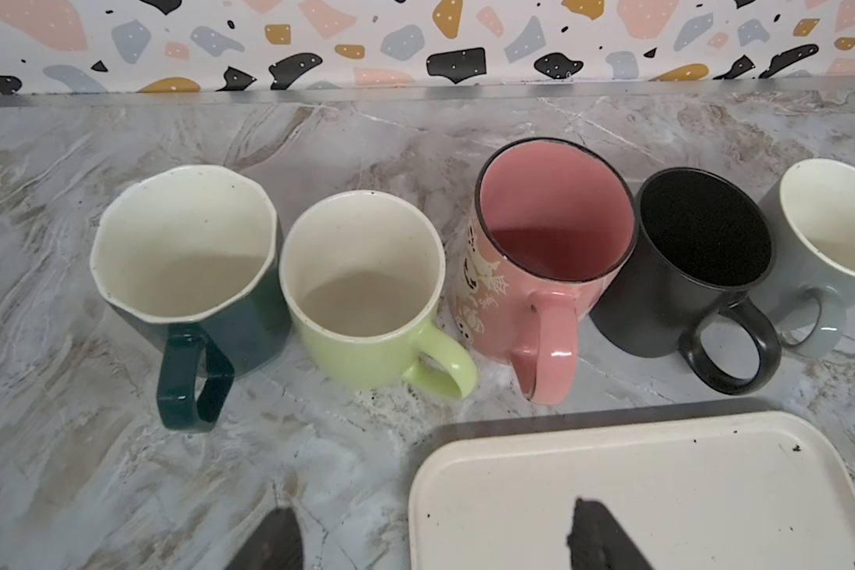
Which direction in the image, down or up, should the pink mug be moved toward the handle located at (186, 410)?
down
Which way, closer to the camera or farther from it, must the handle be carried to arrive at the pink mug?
farther
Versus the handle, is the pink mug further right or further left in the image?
right
